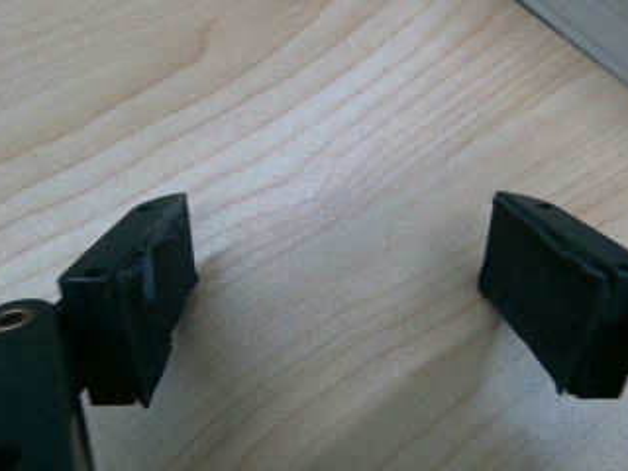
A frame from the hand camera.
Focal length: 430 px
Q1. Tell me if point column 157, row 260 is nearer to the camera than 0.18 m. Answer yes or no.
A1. Yes.

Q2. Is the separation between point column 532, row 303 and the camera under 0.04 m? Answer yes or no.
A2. No.

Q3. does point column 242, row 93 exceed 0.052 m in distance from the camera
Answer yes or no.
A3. Yes.

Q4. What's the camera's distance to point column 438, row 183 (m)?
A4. Around 0.117 m.

